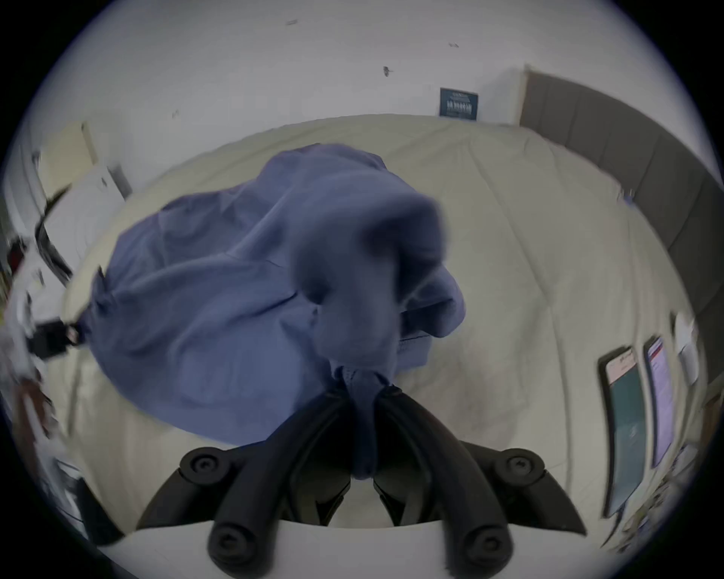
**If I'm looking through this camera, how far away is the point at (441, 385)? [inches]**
4.4in.

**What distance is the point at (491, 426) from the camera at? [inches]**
3.7in.

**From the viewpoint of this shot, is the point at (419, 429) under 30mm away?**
No.

